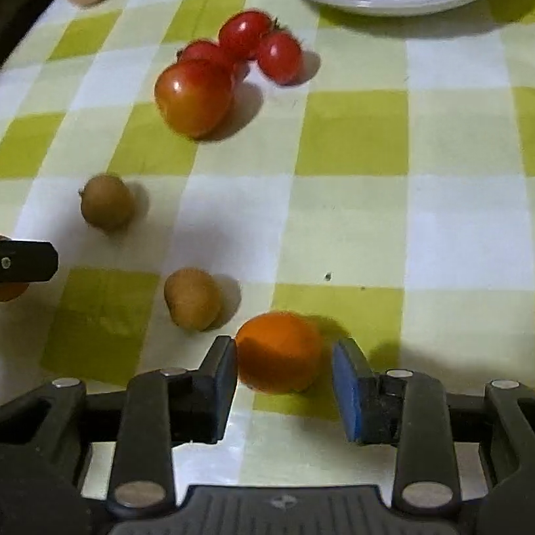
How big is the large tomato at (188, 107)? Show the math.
Actual span ≈ 4.1 cm
Edge pixels: (178, 134), (208, 60)
Span in pixels = √((208 - 178)² + (134 - 60)²) = 80 px
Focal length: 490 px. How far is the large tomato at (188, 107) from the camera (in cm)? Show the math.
Distance from the camera = focal length · actual span / span in pixels = 490 · 4.1 / 80 = 25.1 cm
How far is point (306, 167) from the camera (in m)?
0.233
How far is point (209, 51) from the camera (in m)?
0.261
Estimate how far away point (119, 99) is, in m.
0.289
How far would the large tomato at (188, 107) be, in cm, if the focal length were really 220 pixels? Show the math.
Distance from the camera = focal length · actual span / span in pixels = 220 · 4.1 / 80 = 11.3 cm
